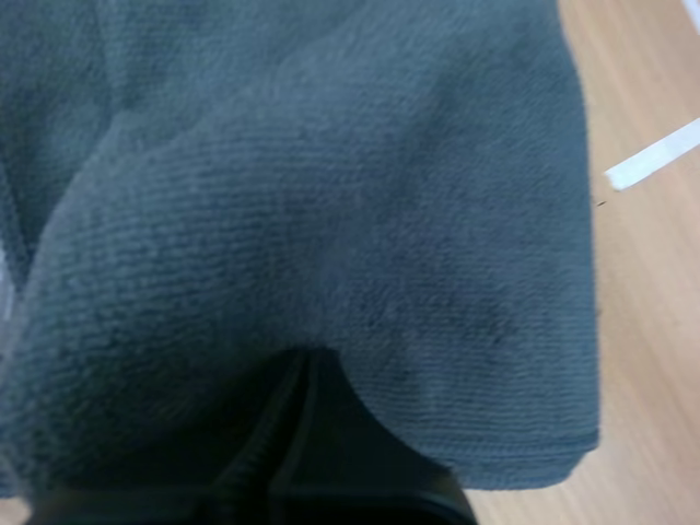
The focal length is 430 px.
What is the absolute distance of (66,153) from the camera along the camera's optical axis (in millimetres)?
121

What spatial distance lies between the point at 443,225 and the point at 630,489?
0.139 metres

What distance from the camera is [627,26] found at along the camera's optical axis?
216 mm

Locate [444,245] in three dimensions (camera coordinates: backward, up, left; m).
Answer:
(-0.138, 0.005, -0.028)

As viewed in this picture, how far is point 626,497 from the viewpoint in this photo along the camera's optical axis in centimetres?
17.1

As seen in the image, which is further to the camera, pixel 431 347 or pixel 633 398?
pixel 633 398

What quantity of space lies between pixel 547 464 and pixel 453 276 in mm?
67

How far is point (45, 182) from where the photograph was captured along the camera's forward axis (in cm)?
11.9

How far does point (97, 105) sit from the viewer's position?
4.91 inches

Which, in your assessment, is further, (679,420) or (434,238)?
(679,420)

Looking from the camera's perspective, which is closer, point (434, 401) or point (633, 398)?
point (434, 401)

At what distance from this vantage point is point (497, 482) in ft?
0.429

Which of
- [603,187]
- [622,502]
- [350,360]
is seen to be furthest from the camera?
[603,187]

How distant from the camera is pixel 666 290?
19.6 cm

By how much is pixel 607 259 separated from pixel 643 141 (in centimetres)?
6.8

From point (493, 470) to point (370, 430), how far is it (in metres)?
0.078

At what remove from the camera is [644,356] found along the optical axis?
185 millimetres

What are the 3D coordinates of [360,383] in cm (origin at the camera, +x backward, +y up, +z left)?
(-12.7, -3.7, -0.1)

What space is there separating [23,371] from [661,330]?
231mm

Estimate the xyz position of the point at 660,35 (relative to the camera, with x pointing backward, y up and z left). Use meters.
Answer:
(-0.223, 0.119, -0.160)

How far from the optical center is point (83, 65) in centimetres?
12.5

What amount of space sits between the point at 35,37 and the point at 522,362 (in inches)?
6.90

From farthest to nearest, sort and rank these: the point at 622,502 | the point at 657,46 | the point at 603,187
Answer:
the point at 657,46, the point at 603,187, the point at 622,502
